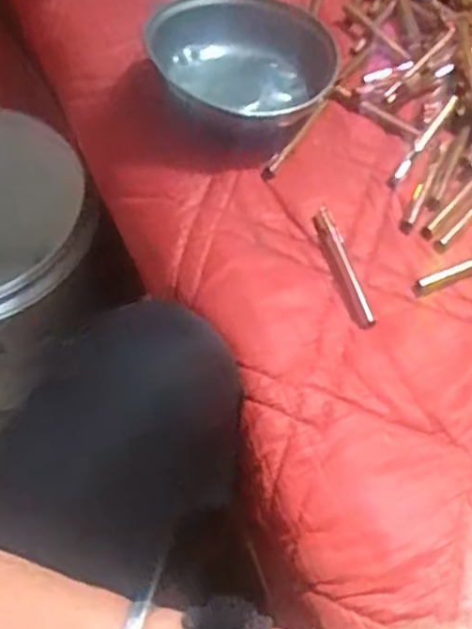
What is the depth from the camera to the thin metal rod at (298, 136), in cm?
50.5
